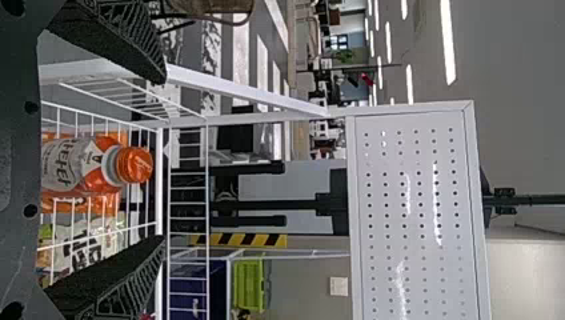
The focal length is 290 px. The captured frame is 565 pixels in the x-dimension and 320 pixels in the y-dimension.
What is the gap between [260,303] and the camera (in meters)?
1.803

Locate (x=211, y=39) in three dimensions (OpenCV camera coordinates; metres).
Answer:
(-0.709, -1.187, 2.855)

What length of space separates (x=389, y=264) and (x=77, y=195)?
1.381 ft

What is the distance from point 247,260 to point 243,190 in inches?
24.90

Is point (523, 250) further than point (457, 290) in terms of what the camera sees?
Yes

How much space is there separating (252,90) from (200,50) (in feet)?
8.319

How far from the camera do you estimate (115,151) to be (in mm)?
292

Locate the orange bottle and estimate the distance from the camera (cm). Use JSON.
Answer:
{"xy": [79, 164], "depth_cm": 27.7}

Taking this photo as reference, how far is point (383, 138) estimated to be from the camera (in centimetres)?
45.5

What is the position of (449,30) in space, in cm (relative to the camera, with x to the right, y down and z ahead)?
(225.1, -173.7, 385.3)

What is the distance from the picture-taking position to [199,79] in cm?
31.3

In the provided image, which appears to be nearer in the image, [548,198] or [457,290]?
[457,290]

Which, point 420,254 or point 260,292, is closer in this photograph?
point 420,254

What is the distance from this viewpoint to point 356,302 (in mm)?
446

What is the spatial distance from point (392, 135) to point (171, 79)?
0.330 metres

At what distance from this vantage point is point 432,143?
0.438 m

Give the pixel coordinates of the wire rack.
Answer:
[159,212]

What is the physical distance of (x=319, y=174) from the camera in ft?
7.323

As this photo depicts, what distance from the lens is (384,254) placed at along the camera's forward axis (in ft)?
1.449
